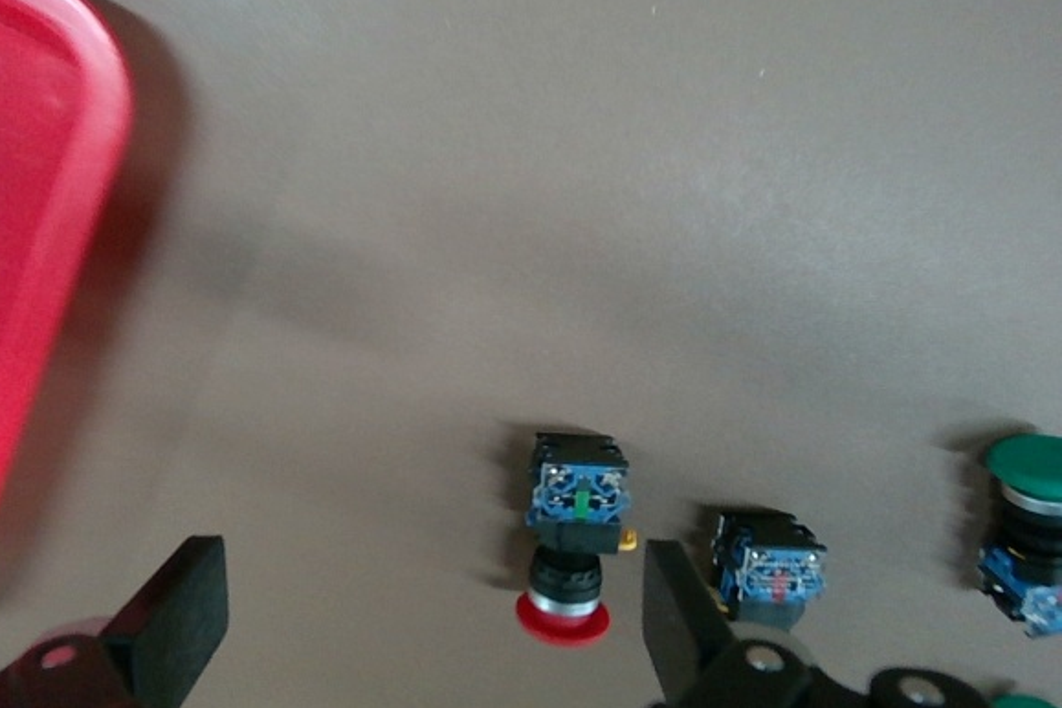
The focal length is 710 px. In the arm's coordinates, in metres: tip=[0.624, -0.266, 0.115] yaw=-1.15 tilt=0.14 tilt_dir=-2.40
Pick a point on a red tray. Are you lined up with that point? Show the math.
Red tray: at (8, 81)
Spot straight below the gripper: (441, 401)
Error right in the picture: about -0.148 m
Error up in the picture: about 0.125 m
Picture right, in the arm's axes = (cos(yaw), sin(yaw)) = (cos(-1.15), sin(-1.15)) = (0.408, -0.913)
Picture up, in the arm's axes = (-sin(yaw), cos(yaw)) = (0.913, 0.408)
Move = error right * picture right + error up * picture up = -0.148 * (0.408, -0.913) + 0.125 * (0.913, 0.408) = (0.054, 0.186) m
New position = tip + move = (0.624, -0.266) + (0.054, 0.186) = (0.678, -0.080) m
Distance to move = sqrt(0.054^2 + 0.186^2) = 0.194 m
Lined up (within 0.02 m)? 0.194 >= 0.02, so no
